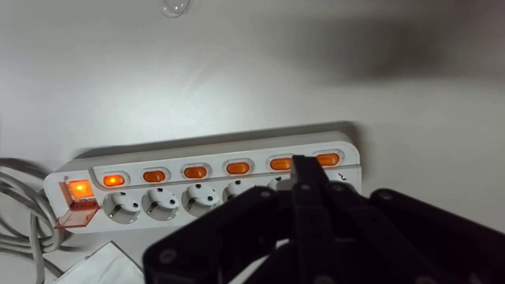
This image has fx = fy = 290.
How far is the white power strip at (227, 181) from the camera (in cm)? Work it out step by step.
Physical size: about 31.0 cm
Edges: (49, 201), (360, 167)
Apparent size = sqrt((360 - 49)^2 + (201 - 167)^2) = 313 px
Distance from the camera = focal length * physical size / apparent size = 290 * 31.0 / 313 = 28.7 cm
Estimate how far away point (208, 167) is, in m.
0.279
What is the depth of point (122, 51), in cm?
27.2
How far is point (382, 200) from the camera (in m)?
0.118
